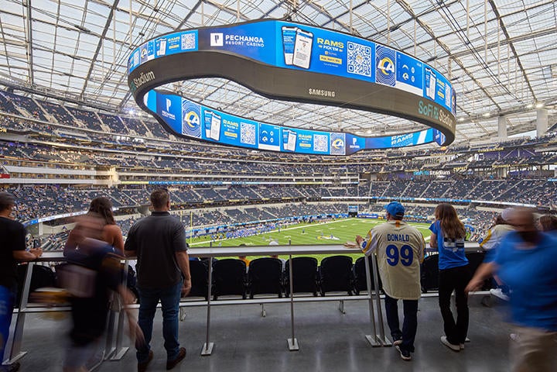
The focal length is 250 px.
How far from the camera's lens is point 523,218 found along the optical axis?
1.60 meters

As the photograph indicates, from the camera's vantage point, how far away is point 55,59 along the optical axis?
58.6ft

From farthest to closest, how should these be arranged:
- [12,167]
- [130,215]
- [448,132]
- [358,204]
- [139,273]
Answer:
[358,204]
[130,215]
[12,167]
[448,132]
[139,273]

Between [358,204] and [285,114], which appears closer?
[285,114]

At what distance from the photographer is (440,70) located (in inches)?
786

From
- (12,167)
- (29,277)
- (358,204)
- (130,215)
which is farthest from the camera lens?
(358,204)

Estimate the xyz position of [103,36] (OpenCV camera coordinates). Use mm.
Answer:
(-10059, -8593, 14477)

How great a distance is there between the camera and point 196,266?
3.45m

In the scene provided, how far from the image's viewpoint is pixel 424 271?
378 cm

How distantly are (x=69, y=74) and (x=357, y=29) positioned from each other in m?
22.1

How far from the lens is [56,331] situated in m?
3.17

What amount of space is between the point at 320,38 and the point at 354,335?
3867 millimetres

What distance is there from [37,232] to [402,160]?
60.0 meters

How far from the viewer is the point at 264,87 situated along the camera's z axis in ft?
10.2

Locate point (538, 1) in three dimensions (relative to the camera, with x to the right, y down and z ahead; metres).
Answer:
(12.31, -8.69, 11.93)

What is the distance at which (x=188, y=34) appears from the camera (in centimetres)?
334

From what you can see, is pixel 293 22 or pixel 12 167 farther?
pixel 12 167

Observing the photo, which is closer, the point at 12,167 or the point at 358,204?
the point at 12,167

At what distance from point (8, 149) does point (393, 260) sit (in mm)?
34171

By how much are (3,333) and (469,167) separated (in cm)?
5353

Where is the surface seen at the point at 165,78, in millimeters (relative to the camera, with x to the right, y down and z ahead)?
(-1549, -1465, 3447)

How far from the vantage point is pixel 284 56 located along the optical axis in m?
3.20

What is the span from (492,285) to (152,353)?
483cm
